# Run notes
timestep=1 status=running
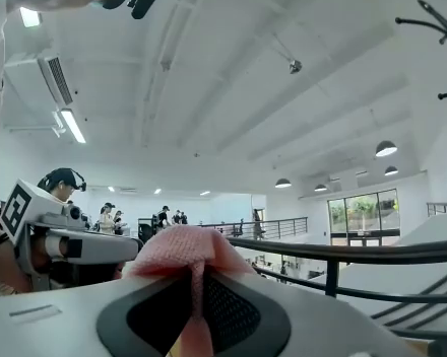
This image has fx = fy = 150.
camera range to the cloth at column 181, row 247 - 10 centimeters
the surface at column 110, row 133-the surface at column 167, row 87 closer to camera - the surface at column 167, row 87
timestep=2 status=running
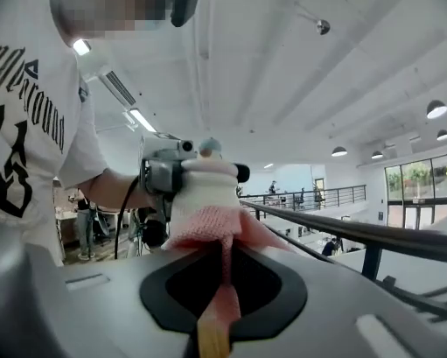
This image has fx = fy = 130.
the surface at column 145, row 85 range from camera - 230 centimeters
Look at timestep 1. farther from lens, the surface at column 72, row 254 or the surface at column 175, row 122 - the surface at column 175, row 122
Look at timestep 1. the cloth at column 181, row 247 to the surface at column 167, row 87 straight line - 317 centimeters
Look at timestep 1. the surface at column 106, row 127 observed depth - 306 centimeters
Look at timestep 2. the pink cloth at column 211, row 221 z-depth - 10 centimeters
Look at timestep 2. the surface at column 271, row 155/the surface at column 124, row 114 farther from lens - the surface at column 271, row 155
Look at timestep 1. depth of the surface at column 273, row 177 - 641 centimeters
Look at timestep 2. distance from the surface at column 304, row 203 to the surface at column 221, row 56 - 574 centimeters
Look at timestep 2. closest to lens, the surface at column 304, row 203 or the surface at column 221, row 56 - the surface at column 221, row 56
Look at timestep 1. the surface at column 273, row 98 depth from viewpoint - 333 centimeters
